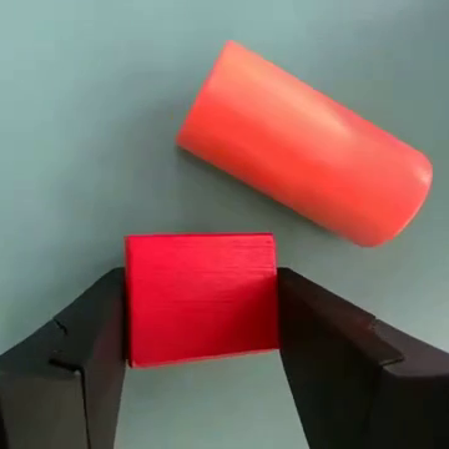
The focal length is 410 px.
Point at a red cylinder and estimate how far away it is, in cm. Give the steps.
Position in the image: (268, 130)
Opposite edges: (201, 90), (416, 211)
Apparent size = √((416 - 201)² + (211 - 90)²) = 247 px
Physical size ≈ 6.0 cm
Depth = focal length · physical size / apparent size = 410 · 6.0 / 247 = 10.0 cm
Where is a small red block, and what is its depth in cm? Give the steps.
Position in the image: (200, 275)
Opposite edges: (128, 301), (276, 295)
Apparent size = √((276 - 128)² + (301 - 295)²) = 148 px
Physical size ≈ 3.6 cm
Depth = focal length · physical size / apparent size = 410 · 3.6 / 148 = 10.0 cm
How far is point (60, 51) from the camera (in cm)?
11.7
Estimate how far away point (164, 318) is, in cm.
9.2
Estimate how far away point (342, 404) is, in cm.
7.1
